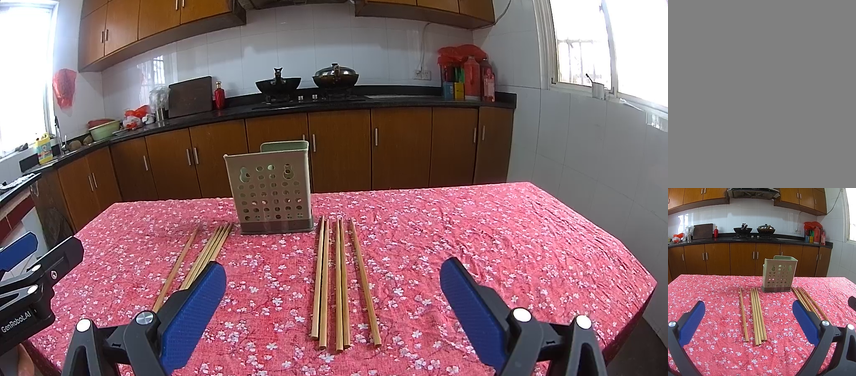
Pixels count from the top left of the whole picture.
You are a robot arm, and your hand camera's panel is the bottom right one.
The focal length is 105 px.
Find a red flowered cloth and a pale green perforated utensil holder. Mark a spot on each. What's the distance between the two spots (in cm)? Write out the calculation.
Red flowered cloth: pixel (716, 303), depth ≈ 35.3 cm
Pale green perforated utensil holder: pixel (778, 274), depth ≈ 40.6 cm
Gap in the image plane ≈ 25.6 cm
Depth gap = 40.6 - 35.3 = 5.3 cm
Straight-line distance = sqrt(gap in the image plane^2 + depth gap^2) = sqrt(25.6^2 + 5.3^2) = 26.1 cm
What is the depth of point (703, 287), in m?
0.449
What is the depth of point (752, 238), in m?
1.584
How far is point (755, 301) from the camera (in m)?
0.364
